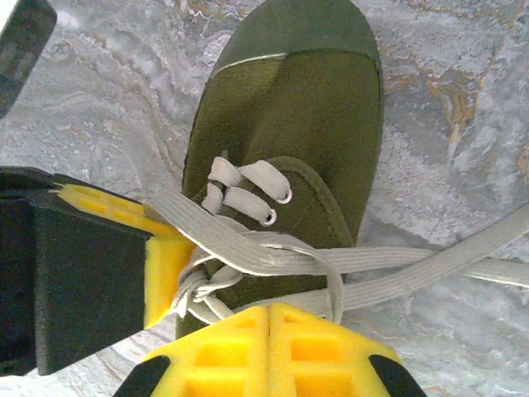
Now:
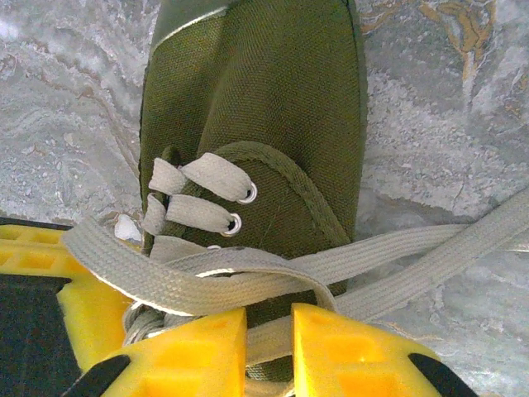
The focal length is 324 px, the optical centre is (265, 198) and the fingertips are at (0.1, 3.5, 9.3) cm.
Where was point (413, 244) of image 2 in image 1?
[397, 259]
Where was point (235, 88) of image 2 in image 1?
[284, 114]
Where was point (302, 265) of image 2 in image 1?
[319, 256]
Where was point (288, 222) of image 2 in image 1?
[310, 223]
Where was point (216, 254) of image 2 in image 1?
[265, 234]
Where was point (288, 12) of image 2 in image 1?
[334, 69]
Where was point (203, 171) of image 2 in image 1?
[258, 173]
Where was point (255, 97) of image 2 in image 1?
[300, 125]
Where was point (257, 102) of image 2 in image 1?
[301, 129]
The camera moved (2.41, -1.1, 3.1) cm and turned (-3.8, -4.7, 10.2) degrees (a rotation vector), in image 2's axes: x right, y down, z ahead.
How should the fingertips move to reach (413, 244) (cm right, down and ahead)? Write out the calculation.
Same point in image 1: (397, 259)
Lens distortion: small
With the camera's turn undone = (397, 259) rotated by (3.8, 4.7, -10.2) degrees = (435, 212)
Disparity in y = 212 − 244 = -32 px
Pixels from centre = 212 − 198 = 14 px
Depth = (focal length × move down − pixels from centre × move ahead) ÷ disparity = (324 × (-1.1) − 14 × 3.1) ÷ (-32) = (-356.4 − 43.4) ÷ (-32) = -399.8 ÷ (-32) = 12.5 cm
Right of the camera = (x − centre x) × depth ÷ focal length = (413 − 265) × 12.5 ÷ 324 = 5.7 cm
Down from the camera = (y − centre y) × depth ÷ focal length = (244 − 198) × 12.5 ÷ 324 = 1.8 cm
Offset = (right, down, depth) − fingertips = (5.7, 1.8, 12.5) − (0.1, 3.5, 9.3) = (5.6, -1.7, 3.2) cm
Is that point where the fingertips would close? no
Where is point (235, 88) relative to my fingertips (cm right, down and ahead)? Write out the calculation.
Same point in image 1: (284, 114)
Lens distortion: small
With the camera's turn undone = (284, 114) rotated by (3.8, 4.7, -10.2) degrees = (294, 86)
Disparity in x = 294 − 235 = 59 px
Pixels from centre = 294 − 265 = 29 px
Depth = (focal length × move right − pixels from centre × move ahead) ÷ disparity = (324 × 2.41 − 29 × 3.1) ÷ 59 = (780.84 − 89.9) ÷ 59 = 690.94 ÷ 59 = 11.7 cm
Right of the camera = (x − centre x) × depth ÷ focal length = (235 − 265) × 11.7 ÷ 324 = -1.1 cm
Down from the camera = (y − centre y) × depth ÷ focal length = (88 − 198) × 11.7 ÷ 324 = -4.0 cm
Offset = (right, down, depth) − fingertips = (-1.1, -4.0, 11.7) − (0.1, 3.5, 9.3) = (-1.2, -7.5, 2.4) cm
Is that point where the fingertips would close? no
